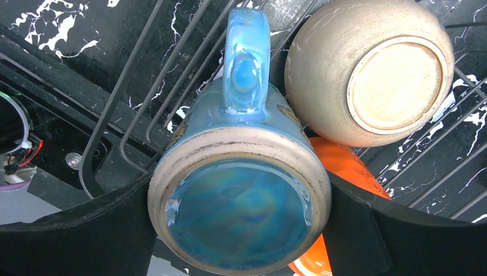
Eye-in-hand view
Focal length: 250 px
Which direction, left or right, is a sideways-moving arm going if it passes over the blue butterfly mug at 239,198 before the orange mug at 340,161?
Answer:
Right.
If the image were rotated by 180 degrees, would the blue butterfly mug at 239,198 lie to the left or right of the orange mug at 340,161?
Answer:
Right.
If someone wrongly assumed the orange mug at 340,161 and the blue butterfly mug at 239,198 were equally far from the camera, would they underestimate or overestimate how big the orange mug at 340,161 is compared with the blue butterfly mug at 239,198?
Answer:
Underestimate.
